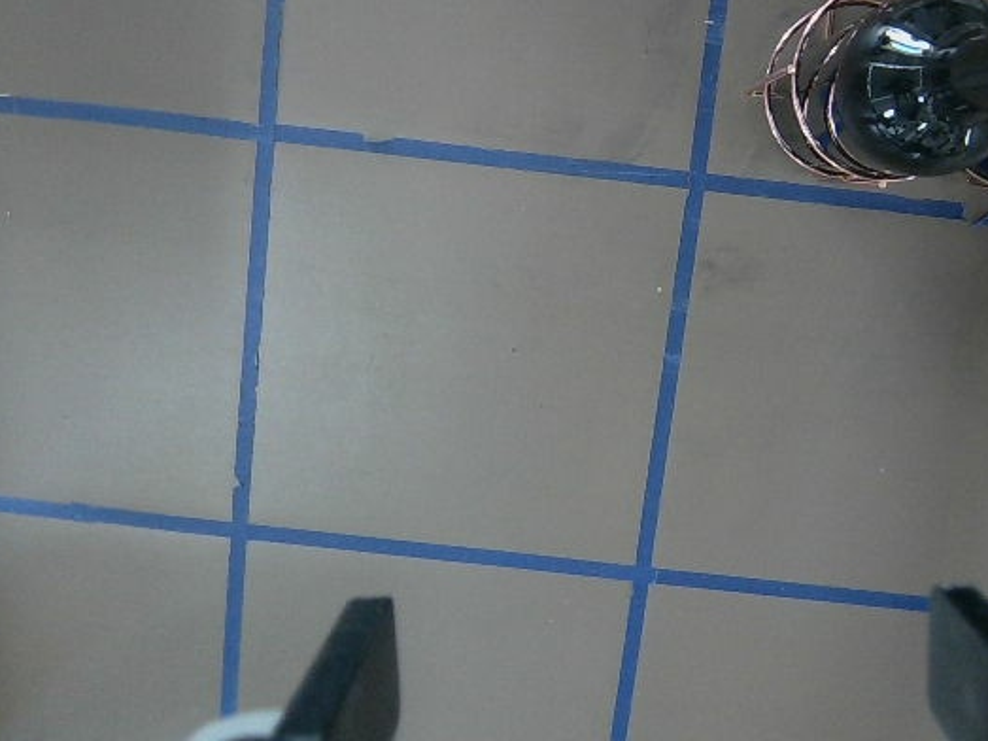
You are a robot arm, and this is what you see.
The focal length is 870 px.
Q1. What's the horizontal offset of the wine at (919, 89) from the tool tip in this view in meters? Format: JSON Use signs: + is right.
A1. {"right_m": 0.106}

Q2. Does the TCP fall short of the wine at (919, 89) after 0.34 m along its heading? Format: JSON
A2. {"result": false}

